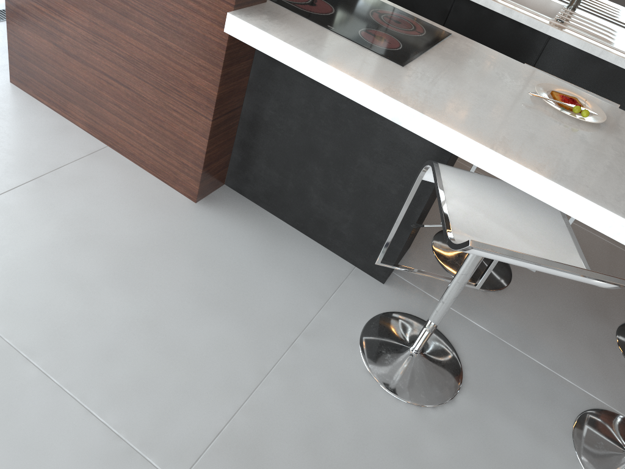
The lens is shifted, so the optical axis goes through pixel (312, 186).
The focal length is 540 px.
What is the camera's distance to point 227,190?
2.15 m

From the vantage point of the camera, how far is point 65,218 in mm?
1798

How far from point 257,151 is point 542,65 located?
1560mm

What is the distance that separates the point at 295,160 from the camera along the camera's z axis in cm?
194

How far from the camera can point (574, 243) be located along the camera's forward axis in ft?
4.44

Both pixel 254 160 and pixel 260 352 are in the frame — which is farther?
pixel 254 160

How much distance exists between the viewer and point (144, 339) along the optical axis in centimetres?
153

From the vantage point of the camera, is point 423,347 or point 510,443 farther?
point 423,347

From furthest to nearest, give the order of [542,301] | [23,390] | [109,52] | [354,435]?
[542,301] > [109,52] > [354,435] > [23,390]

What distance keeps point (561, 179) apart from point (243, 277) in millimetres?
1028

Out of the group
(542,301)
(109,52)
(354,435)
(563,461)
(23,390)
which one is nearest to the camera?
(23,390)

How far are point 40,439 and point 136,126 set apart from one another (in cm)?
112

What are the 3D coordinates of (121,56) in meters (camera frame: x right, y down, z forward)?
(-0.67, -0.46, 1.91)

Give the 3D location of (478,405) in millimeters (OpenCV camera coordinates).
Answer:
(513, 679, 1670)

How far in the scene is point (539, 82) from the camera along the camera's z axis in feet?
6.09

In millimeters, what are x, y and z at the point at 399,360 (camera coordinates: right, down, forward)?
(273, 547, 1695)

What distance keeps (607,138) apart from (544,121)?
0.21 metres

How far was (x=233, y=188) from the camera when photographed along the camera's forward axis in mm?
2157

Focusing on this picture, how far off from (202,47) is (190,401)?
1.05 metres

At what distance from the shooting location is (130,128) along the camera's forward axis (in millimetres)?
2044

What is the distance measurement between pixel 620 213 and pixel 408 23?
1.02 m

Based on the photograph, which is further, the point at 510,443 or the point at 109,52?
the point at 109,52

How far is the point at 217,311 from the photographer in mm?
1674
